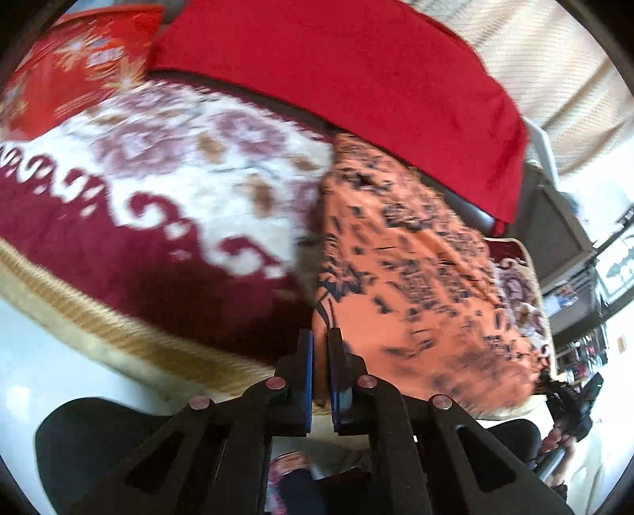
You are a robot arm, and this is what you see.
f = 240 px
Give a pixel on a plain red cloth, and its distance along the optical axis in m.
=> (356, 79), 0.434 m
